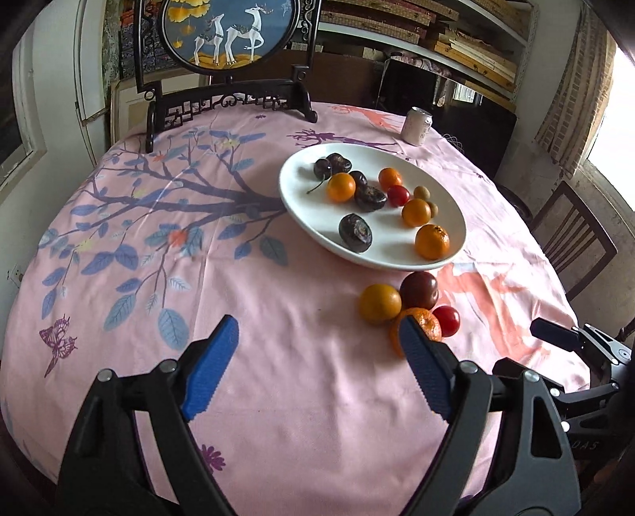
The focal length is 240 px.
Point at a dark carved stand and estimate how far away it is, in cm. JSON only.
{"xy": [168, 110], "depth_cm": 38.5}
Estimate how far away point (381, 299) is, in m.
0.196
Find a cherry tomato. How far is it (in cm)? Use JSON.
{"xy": [448, 318], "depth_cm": 19.7}
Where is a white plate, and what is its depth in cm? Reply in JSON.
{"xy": [318, 215], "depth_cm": 28.5}
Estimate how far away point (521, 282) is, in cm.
26.7
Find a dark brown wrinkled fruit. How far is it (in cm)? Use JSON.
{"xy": [356, 233], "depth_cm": 24.0}
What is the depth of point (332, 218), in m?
0.287
